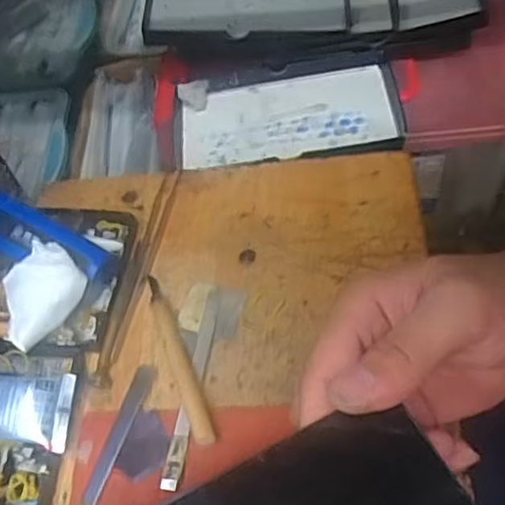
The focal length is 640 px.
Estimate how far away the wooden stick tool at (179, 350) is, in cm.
38.9
